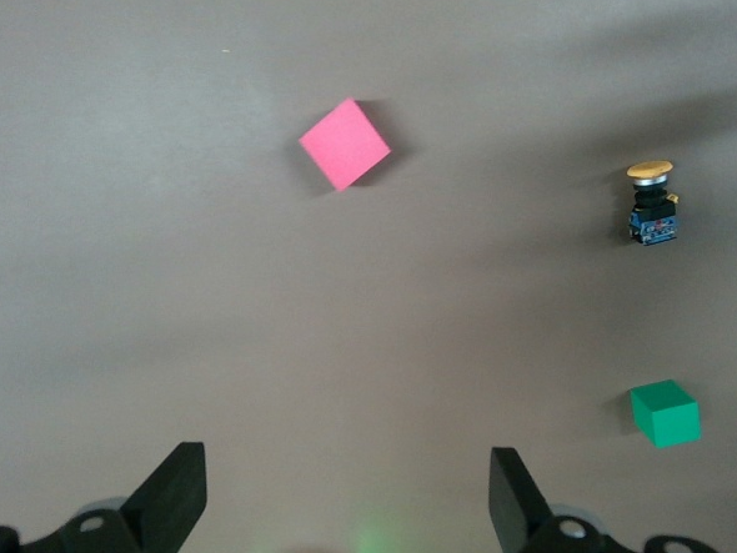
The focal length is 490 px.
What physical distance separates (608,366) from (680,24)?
35.6cm

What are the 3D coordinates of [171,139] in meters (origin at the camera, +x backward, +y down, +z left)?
(-0.496, -0.139, 0.199)

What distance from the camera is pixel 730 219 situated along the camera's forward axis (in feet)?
1.640

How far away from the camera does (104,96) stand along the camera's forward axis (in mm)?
487

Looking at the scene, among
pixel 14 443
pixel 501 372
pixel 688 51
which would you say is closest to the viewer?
pixel 688 51

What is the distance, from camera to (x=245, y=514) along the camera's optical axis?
0.631 meters

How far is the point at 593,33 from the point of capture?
1.494 feet

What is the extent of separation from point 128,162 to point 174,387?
0.261m

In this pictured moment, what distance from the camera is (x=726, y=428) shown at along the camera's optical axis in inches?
22.42

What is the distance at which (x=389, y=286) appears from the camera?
1.749 ft

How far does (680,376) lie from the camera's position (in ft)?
1.812

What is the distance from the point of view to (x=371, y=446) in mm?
593

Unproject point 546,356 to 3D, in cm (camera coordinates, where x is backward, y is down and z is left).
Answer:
(-55.1, 9.2, -20.5)

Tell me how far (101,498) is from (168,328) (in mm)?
273

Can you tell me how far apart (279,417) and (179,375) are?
12.9 cm

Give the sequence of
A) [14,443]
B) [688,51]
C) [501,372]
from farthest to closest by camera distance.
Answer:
[14,443] > [501,372] > [688,51]

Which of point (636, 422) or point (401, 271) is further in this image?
point (636, 422)

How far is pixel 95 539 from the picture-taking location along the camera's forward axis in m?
0.098

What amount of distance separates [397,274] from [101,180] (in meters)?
0.326

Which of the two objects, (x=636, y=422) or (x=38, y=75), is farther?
(x=636, y=422)

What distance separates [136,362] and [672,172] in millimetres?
626

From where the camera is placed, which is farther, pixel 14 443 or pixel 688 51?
pixel 14 443

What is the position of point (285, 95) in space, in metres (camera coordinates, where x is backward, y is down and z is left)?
(-0.481, -0.177, 0.081)
